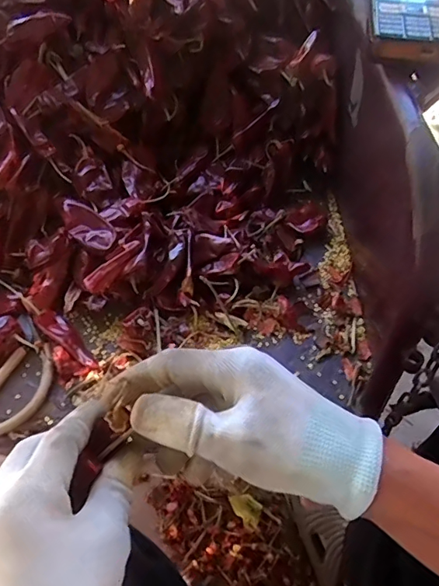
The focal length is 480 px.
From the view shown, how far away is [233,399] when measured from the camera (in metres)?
0.264

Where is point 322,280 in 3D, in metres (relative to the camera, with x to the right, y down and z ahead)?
(0.108, -0.013, 0.498)

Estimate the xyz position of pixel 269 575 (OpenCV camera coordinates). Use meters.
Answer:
(0.070, 0.394, 0.690)

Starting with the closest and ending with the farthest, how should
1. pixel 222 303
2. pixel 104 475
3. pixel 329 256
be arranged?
pixel 104 475
pixel 222 303
pixel 329 256

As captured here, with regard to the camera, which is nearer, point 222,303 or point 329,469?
point 329,469

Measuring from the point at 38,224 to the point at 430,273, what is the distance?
39.8 cm

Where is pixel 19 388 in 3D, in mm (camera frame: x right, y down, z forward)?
(-182, 87, 447)

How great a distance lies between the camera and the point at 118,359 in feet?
1.468

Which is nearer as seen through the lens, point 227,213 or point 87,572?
point 87,572

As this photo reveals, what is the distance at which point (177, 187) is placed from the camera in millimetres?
559

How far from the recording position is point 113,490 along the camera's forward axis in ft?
0.878

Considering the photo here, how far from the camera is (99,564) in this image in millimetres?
240

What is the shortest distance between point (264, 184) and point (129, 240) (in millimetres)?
172

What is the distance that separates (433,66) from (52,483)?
0.334m

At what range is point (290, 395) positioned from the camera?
0.253 meters

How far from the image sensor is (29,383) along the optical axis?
45.0 cm

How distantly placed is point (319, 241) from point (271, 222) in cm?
5.9

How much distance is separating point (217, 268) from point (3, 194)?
9.38 inches

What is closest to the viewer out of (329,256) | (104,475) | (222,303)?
(104,475)

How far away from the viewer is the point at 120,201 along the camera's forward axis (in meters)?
0.517

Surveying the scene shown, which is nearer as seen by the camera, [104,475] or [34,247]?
[104,475]

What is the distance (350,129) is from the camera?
1.608 ft

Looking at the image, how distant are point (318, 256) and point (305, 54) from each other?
0.219 meters
